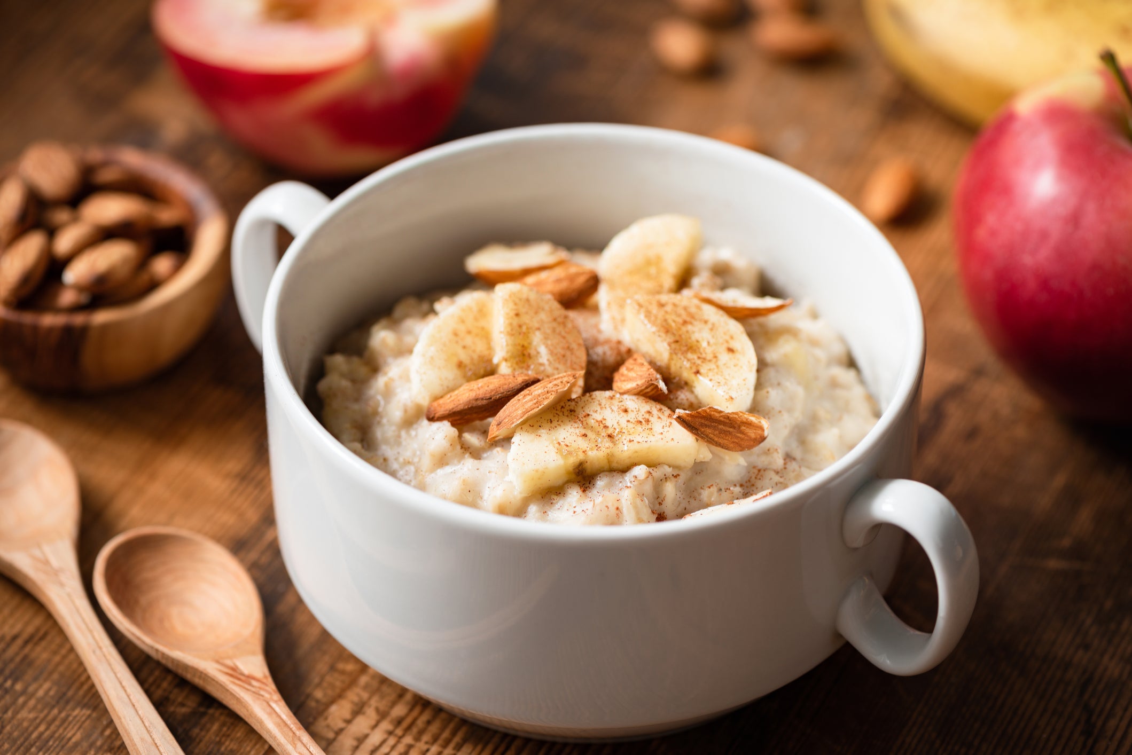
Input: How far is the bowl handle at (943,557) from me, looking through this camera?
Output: 281 millimetres
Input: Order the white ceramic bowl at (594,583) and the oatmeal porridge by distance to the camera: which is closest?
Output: The white ceramic bowl
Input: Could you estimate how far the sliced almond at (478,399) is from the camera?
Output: 318 millimetres
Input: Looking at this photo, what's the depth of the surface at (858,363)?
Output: 351 millimetres
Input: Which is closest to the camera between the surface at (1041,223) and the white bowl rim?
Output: The white bowl rim
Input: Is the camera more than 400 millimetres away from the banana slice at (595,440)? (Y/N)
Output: N
